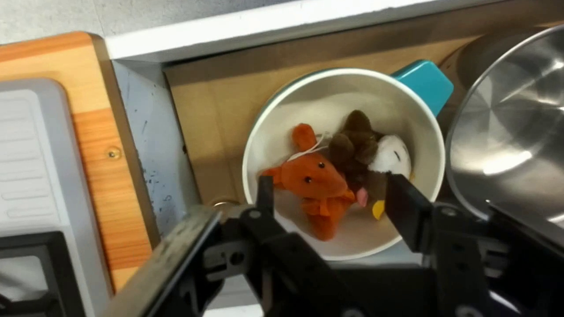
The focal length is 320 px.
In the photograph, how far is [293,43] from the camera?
0.768 ft

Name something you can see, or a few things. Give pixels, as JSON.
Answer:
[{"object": "brown toy", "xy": [352, 147]}, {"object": "pale bowl", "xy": [304, 98]}, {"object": "orange toy", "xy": [310, 178]}]

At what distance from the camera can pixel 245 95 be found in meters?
0.245

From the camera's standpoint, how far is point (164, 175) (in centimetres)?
21.1

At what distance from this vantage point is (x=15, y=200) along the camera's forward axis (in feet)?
0.514

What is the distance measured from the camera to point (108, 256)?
0.588 feet

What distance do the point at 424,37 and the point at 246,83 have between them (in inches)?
5.25

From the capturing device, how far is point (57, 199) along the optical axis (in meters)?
0.158

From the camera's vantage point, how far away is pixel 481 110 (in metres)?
0.226

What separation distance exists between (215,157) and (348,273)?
187mm

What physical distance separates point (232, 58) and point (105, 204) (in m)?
0.130

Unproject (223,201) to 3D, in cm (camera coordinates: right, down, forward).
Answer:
(-4.9, 3.6, 27.1)

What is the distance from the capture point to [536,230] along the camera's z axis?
103 mm

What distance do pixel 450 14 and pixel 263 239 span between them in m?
0.220

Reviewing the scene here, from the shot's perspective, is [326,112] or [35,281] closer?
[35,281]

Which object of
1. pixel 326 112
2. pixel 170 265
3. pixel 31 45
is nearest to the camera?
pixel 170 265

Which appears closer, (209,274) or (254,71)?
(209,274)

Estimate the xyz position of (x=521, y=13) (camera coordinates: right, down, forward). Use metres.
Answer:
(0.170, -0.103, 0.230)
